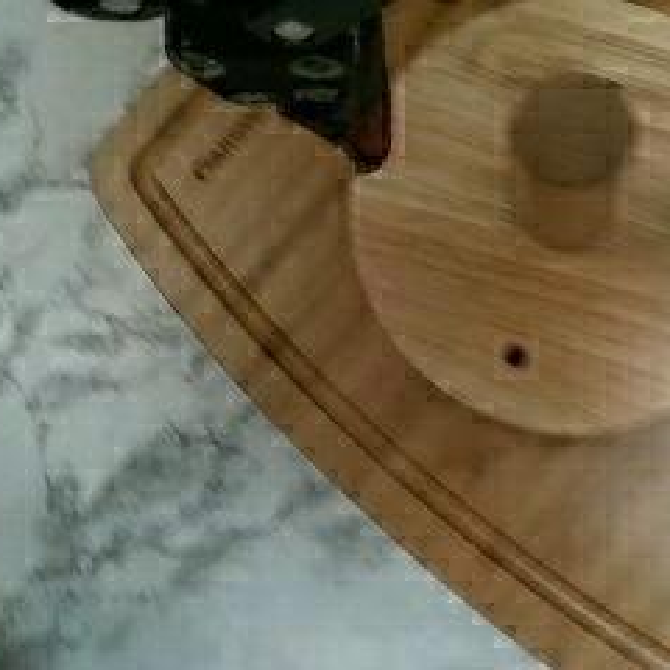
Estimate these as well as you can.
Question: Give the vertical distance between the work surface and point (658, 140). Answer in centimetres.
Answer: About 4.2 cm.

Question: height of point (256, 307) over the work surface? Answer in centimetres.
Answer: About 1.9 cm.

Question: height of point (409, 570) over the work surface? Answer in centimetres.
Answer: About 0.0 cm.

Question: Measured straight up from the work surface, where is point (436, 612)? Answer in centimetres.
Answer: About 0.0 cm.

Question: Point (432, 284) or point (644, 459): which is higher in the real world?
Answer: Point (432, 284).

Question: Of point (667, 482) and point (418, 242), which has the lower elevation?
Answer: Point (667, 482).

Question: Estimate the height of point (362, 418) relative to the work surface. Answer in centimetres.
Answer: About 1.9 cm.

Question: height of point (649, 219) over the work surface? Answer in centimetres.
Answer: About 4.2 cm.

